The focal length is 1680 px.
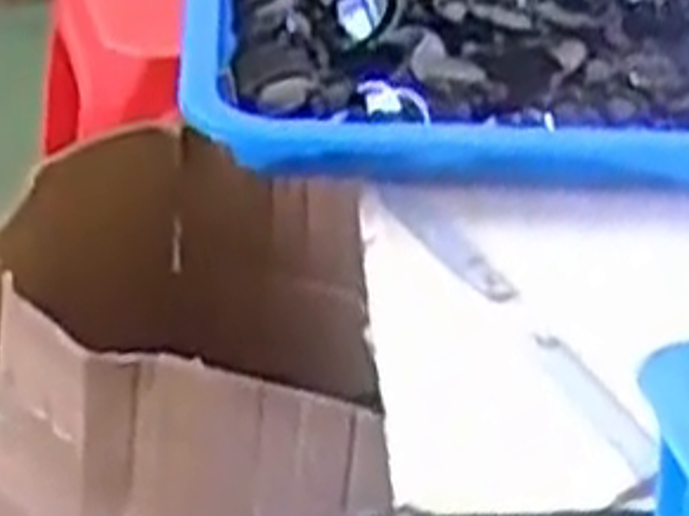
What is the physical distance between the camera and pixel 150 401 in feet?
3.677

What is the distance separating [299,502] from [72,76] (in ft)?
2.150

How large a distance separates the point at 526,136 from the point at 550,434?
148mm

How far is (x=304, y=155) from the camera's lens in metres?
0.749

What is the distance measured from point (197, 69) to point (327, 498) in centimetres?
45.6

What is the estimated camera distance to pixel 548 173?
2.482 ft

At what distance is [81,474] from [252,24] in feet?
1.509

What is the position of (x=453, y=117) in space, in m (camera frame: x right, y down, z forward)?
(0.048, -0.062, 0.741)

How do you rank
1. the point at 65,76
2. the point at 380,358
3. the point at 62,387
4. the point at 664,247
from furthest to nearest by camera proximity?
the point at 65,76, the point at 62,387, the point at 664,247, the point at 380,358

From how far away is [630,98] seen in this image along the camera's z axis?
81.5 cm

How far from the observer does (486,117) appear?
75.0 cm

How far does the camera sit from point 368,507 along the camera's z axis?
1.115 m

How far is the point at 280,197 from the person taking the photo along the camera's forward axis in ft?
4.571

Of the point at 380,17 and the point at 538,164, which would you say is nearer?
the point at 538,164

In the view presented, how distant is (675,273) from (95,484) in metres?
0.570

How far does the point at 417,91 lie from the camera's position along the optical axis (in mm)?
792

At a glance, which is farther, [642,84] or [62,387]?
[62,387]

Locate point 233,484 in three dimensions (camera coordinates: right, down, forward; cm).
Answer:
(-7.6, 15.4, 115.0)

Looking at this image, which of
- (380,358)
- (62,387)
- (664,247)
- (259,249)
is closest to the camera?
(380,358)

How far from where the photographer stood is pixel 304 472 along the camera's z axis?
3.704 feet

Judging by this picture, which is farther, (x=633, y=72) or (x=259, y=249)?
(x=259, y=249)

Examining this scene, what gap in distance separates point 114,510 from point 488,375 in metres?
0.572

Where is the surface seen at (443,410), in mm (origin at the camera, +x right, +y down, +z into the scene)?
(40, 61, 674)
